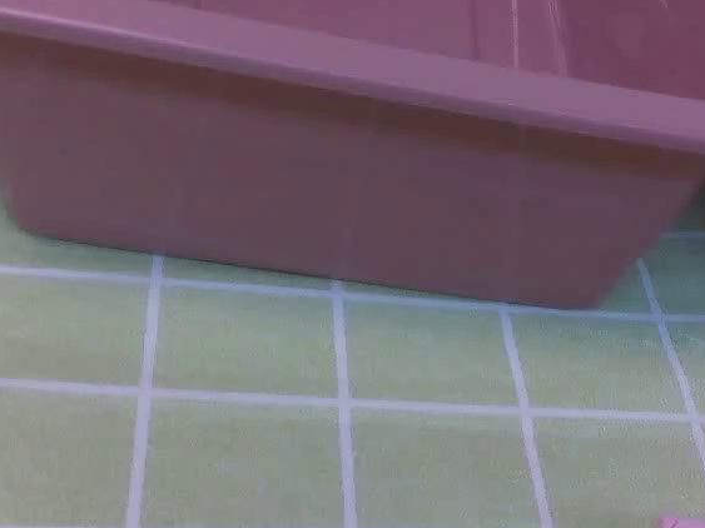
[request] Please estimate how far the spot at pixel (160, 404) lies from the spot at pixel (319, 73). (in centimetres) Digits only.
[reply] 9
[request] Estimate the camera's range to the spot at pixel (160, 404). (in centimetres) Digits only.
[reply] 27
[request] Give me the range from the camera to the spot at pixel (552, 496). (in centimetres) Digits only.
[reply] 27
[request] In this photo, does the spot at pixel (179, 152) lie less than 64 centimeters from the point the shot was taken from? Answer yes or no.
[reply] yes
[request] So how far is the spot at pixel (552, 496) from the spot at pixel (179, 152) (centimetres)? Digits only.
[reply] 12
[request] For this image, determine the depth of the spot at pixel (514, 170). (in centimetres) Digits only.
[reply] 26
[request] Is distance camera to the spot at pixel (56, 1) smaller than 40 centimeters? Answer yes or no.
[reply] yes
